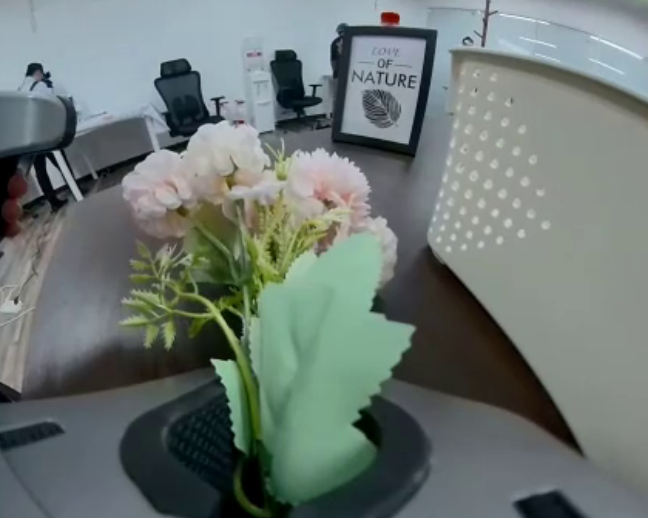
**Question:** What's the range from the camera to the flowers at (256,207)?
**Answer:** About 4.1 in

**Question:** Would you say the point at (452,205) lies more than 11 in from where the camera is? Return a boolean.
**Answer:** False

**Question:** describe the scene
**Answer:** An office-like room seen from close behind a bunch of flowers with green leaves. Behind them is a dark tabletop with a framed print and a pale perforated object on the right. Black office chairs and a person by a white table are in the background.

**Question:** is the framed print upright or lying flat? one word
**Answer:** Upright

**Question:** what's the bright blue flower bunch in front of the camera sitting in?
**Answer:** The flowers are pale pink, not bright blue, and their stems go down into a dark opening in a grey surface.

